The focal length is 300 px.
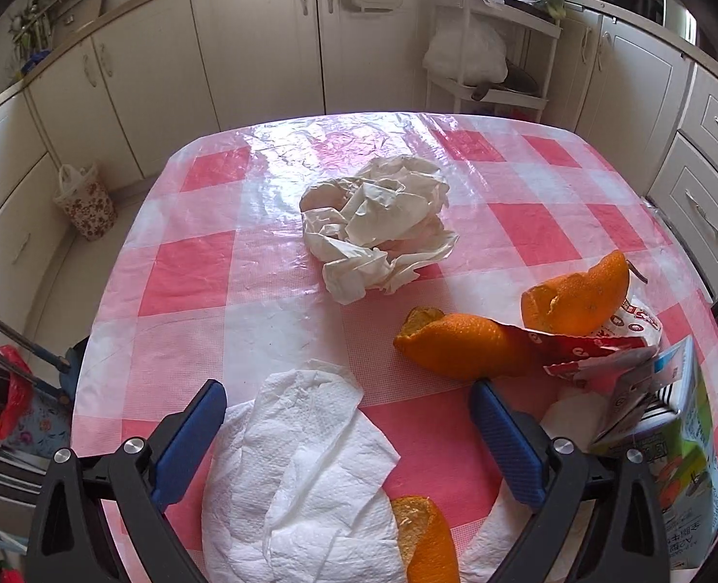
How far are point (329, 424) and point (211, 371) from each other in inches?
2.26

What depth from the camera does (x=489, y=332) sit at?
4.13 inches

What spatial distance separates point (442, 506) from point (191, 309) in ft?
0.473

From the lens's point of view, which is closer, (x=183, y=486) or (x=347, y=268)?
(x=183, y=486)

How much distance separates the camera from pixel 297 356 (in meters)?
0.122

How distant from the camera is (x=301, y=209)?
0.480 ft

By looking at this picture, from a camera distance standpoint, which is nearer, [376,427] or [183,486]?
[183,486]

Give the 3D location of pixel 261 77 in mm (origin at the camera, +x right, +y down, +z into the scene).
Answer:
(-300, -680, 730)

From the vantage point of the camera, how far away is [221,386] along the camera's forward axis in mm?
104

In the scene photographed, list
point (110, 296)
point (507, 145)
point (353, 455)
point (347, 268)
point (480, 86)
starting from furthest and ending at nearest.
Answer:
point (480, 86), point (507, 145), point (110, 296), point (347, 268), point (353, 455)

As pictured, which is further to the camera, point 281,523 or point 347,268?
point 347,268

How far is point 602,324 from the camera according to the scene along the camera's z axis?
0.114m

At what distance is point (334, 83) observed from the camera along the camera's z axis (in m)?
0.794

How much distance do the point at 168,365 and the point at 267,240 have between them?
0.086 metres

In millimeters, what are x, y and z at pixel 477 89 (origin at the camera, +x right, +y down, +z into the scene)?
(311, -521, 598)

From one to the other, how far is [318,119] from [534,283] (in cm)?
24.0

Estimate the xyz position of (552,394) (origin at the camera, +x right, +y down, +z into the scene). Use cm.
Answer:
(8.9, 4.6, 11.0)

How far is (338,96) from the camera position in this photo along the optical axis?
832mm

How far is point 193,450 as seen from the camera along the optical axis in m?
0.076

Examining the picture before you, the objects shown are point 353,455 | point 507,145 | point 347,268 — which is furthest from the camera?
point 507,145

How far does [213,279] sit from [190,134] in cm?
100.9

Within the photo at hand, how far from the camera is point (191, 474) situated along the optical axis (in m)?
0.070

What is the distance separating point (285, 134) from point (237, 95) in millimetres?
790
